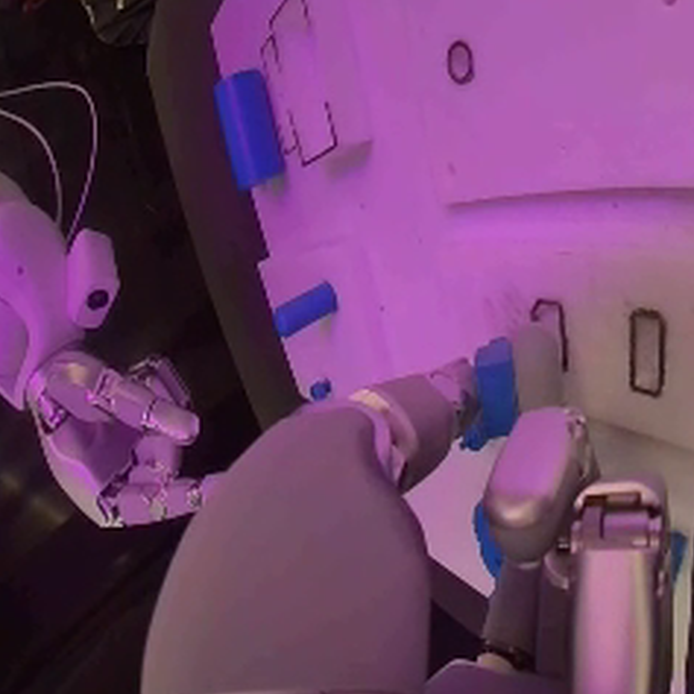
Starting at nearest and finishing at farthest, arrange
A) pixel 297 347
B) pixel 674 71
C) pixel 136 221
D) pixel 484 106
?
pixel 674 71 < pixel 484 106 < pixel 297 347 < pixel 136 221

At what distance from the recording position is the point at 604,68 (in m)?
0.084

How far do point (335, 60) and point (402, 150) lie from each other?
4.8cm

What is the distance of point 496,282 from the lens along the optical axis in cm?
14.6

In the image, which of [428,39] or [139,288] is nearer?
[428,39]

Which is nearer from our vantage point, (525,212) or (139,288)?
(525,212)

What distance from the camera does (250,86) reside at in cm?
24.2

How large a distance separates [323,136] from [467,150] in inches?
3.02

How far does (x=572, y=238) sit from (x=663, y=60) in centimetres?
5.5

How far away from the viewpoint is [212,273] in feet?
1.992

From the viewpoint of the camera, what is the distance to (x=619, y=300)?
0.334ft

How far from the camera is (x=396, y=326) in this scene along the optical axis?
0.227 m

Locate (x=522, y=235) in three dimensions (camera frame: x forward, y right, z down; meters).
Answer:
(0.134, 0.062, -0.035)

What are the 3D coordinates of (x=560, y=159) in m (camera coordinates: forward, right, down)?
(0.104, 0.061, -0.048)

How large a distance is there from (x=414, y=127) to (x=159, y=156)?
1032mm

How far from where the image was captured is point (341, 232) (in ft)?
0.795

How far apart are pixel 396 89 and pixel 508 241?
0.245 feet

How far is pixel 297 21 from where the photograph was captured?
17.4cm

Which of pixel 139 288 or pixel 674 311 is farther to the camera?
pixel 139 288

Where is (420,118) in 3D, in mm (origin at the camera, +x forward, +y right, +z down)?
(158, 26, -78)

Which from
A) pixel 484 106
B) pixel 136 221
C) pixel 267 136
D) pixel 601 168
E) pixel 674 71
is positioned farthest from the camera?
pixel 136 221

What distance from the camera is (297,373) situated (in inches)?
14.29

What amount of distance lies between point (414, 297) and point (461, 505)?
114 millimetres
